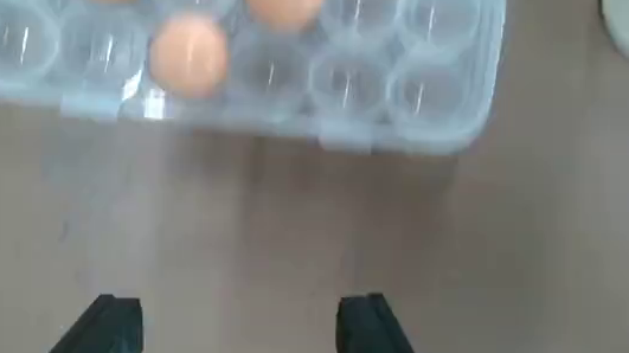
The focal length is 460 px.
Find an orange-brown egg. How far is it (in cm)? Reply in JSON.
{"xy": [188, 49], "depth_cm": 23.1}
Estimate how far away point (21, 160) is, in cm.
27.7
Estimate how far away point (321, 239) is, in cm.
30.2
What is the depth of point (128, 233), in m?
0.29
